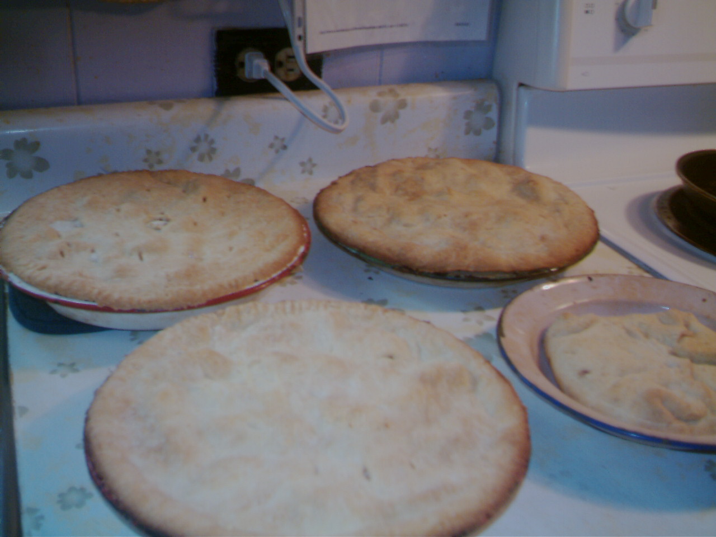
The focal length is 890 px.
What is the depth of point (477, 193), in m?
0.882
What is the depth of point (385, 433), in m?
0.606
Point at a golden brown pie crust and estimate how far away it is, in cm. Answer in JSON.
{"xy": [457, 217], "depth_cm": 82.7}
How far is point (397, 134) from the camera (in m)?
0.983
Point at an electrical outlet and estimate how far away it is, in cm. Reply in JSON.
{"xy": [270, 51], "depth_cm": 90.5}
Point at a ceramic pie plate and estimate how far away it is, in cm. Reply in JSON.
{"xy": [444, 277], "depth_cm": 75.1}
